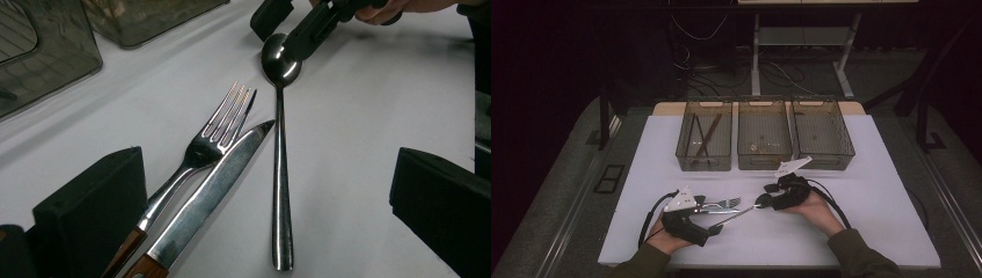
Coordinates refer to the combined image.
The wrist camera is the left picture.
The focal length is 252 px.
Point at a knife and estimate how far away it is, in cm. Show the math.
Location: (211, 186)
Endpoints: (192, 193), (212, 210)
Span in pixels = √((212 - 192)² + (210 - 193)²) = 26 px
Physical span ≈ 1.4 cm
Depth = focal length × physical span / span in pixels = 252 × 1.4 / 26 = 13.6 cm
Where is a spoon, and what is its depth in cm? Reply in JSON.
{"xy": [280, 174], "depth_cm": 14.9}
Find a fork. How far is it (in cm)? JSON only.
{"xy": [199, 152], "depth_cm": 15.0}
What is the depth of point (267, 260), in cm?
11.9
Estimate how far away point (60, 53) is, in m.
0.157
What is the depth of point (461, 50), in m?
0.287
